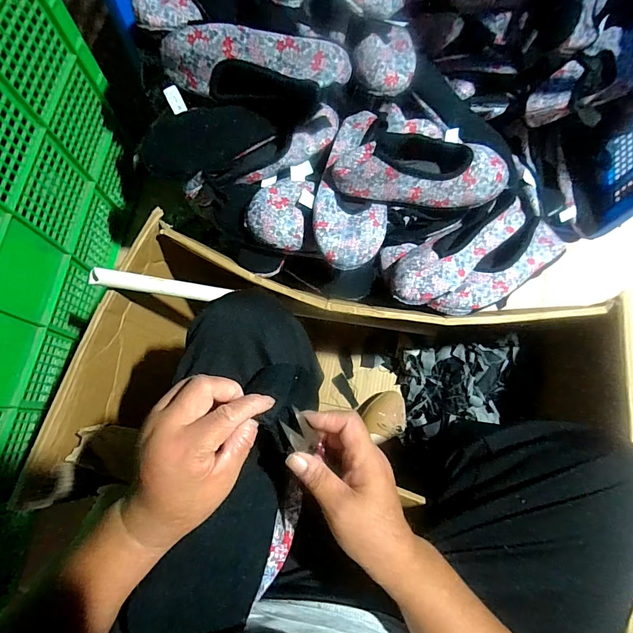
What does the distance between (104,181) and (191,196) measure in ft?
1.14

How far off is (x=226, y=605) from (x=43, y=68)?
0.79m

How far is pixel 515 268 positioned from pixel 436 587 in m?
0.48

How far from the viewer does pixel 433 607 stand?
0.924ft

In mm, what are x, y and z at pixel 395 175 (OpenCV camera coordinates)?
(107, -189, 524)

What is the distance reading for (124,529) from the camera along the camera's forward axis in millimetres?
279

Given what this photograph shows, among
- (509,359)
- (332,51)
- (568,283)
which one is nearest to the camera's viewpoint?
(332,51)

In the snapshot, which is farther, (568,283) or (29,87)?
(568,283)

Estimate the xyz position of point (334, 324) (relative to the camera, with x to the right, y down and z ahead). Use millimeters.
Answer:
(37, 18, 819)

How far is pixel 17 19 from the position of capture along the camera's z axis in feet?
1.85

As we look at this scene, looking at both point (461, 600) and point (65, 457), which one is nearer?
point (461, 600)

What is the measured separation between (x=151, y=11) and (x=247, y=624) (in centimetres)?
73.3

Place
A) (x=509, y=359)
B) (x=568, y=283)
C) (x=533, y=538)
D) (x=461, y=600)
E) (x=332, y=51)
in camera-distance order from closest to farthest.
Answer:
(x=461, y=600)
(x=533, y=538)
(x=332, y=51)
(x=509, y=359)
(x=568, y=283)

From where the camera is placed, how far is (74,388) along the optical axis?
530 millimetres

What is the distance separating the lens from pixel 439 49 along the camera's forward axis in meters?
0.68

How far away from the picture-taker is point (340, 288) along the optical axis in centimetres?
64.7

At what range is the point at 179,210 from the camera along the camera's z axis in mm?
773

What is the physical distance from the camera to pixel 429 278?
0.58 m

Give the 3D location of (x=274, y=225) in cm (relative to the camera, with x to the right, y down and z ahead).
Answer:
(-6.0, -12.9, 55.3)

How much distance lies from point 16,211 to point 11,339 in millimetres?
202

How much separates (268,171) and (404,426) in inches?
20.89

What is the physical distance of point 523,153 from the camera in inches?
30.20
